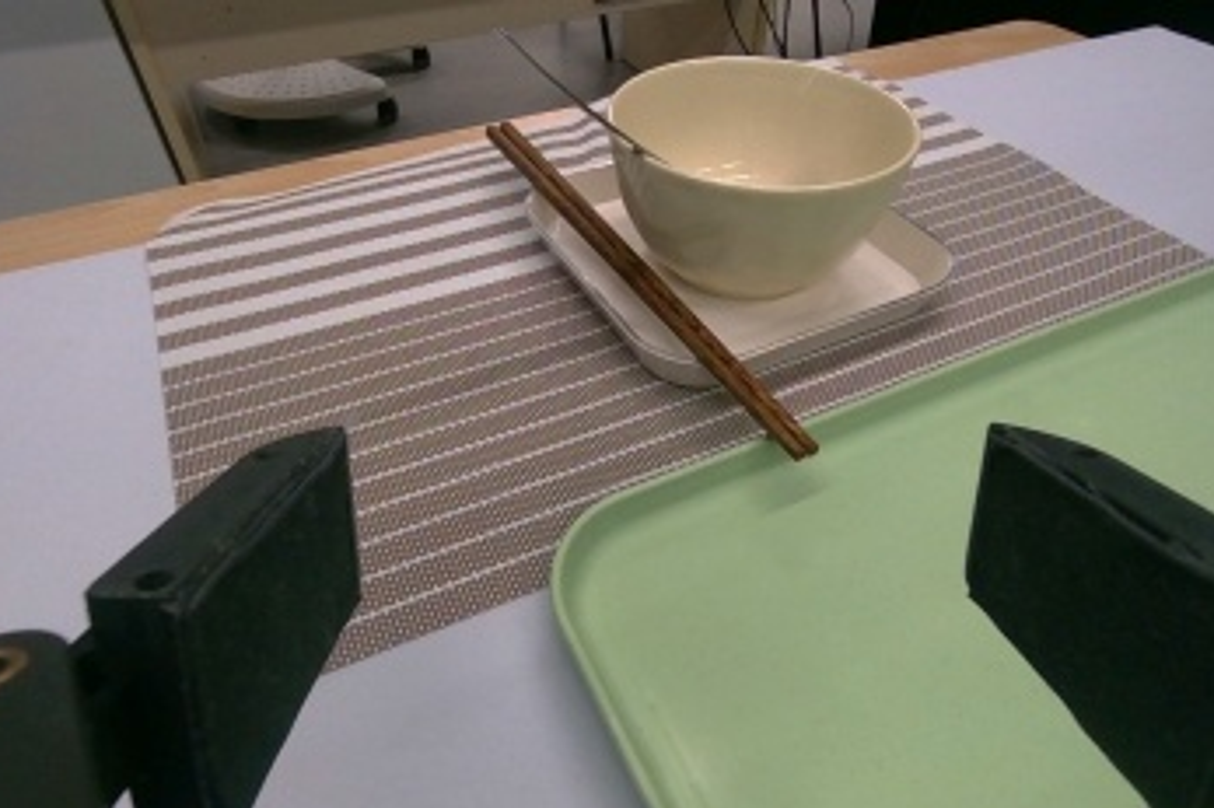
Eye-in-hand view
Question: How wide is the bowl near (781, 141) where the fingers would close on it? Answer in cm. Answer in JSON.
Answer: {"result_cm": 10.3}

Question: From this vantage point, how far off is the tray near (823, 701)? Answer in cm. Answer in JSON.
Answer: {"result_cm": 20.0}

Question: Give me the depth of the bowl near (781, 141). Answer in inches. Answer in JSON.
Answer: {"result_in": 13.7}

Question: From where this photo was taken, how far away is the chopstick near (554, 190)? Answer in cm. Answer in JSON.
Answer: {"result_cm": 34.0}

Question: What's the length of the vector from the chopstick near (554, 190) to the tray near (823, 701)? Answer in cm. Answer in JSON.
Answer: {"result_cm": 23.9}

